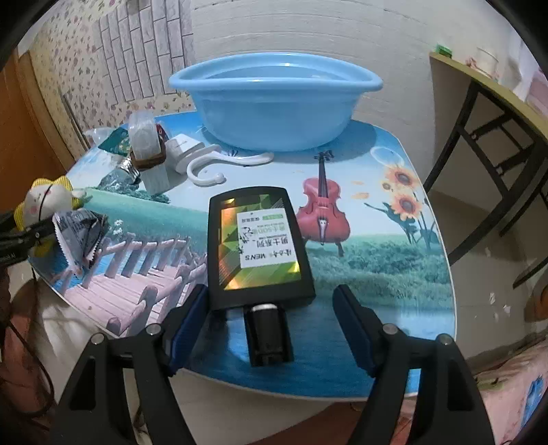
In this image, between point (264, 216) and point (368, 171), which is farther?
point (368, 171)

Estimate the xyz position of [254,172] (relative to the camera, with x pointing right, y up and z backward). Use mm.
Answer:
(-18, 58, -205)

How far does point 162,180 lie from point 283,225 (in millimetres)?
130

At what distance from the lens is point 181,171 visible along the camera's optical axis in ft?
0.646

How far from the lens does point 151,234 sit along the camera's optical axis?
0.159 meters

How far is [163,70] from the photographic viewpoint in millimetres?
640

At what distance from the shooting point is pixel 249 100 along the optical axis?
15.2cm

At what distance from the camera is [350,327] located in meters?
0.084

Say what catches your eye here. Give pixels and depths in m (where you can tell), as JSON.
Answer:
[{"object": "blue basin", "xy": [274, 113], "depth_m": 0.166}, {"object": "white hanger hook", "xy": [194, 170]}, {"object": "black bottle", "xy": [260, 243], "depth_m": 0.126}, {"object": "bench", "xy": [377, 267], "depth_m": 0.140}]

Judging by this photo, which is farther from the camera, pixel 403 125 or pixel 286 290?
pixel 403 125

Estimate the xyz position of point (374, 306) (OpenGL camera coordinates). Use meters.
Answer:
(0.068, -0.051, -0.122)

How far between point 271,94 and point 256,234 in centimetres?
11.2

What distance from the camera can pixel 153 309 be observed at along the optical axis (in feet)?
0.396

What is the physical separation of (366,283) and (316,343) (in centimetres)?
5.5

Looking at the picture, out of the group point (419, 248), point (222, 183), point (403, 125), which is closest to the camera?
point (419, 248)

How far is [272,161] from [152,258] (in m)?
0.152

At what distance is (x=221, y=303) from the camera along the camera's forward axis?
106 mm

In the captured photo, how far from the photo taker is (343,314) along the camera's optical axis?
0.094 meters
